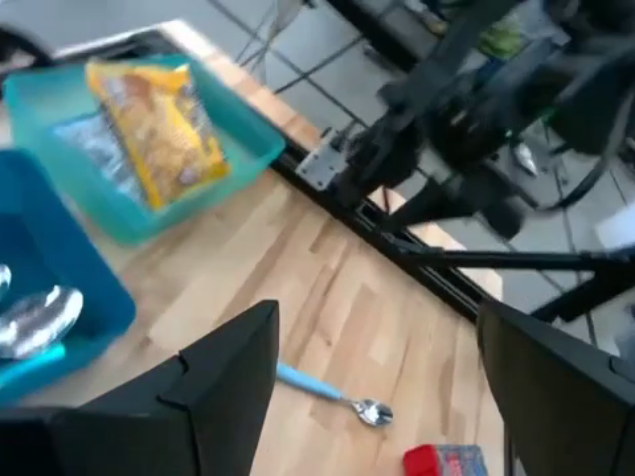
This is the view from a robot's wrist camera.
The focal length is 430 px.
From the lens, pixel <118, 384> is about 36.0 centimeters away.
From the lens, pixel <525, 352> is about 8.1 centimeters away.
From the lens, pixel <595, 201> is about 438.6 centimeters away.
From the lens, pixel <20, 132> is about 42.4 centimeters away.
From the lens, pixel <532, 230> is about 329.7 centimeters away.
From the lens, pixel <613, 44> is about 30.6 centimeters away.
